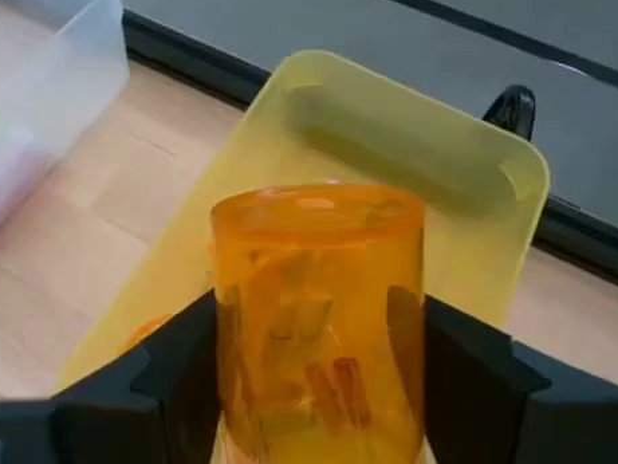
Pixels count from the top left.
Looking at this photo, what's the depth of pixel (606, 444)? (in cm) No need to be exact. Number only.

5

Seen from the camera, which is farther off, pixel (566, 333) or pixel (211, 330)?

pixel (566, 333)

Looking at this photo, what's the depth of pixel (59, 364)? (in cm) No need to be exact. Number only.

20

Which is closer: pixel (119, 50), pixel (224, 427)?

pixel (224, 427)

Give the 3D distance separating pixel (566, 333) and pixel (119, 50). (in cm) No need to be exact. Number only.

28

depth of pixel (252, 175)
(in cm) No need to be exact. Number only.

22

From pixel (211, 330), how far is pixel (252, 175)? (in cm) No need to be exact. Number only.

15

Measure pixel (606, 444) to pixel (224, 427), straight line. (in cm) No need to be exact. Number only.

6

